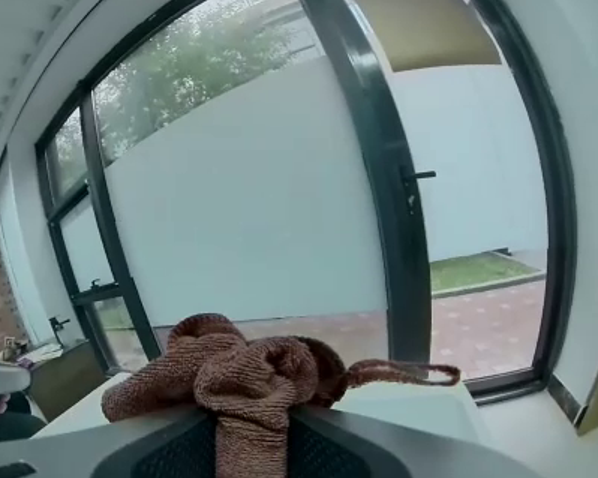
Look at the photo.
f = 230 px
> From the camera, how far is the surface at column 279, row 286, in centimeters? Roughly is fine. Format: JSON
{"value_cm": 111}
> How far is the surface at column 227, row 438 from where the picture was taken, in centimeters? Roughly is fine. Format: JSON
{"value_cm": 7}
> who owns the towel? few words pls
Can't tell from the photo
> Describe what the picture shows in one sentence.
A gripper's view of a bunched-up brown towel on a pale surface, in front of dark-framed windows and a glass door looking out on paving, some grass and a white wall.
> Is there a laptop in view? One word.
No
